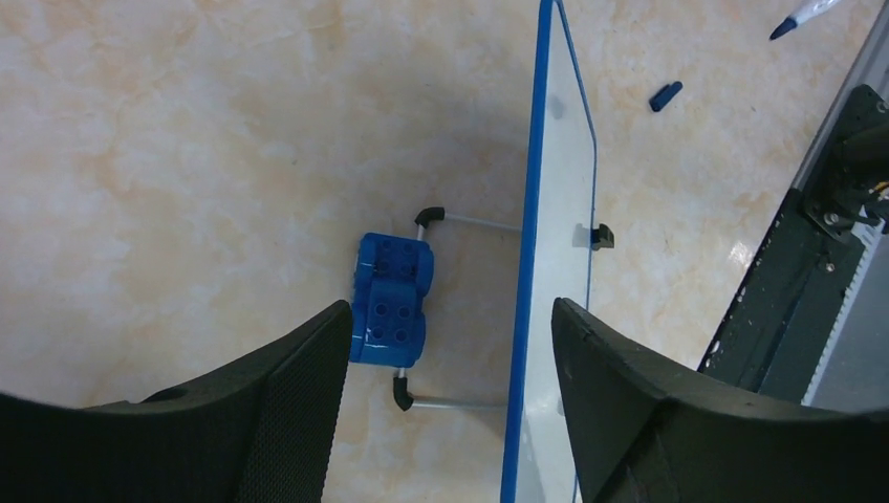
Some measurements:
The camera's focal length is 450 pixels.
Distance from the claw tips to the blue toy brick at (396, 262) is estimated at 18 centimetres.
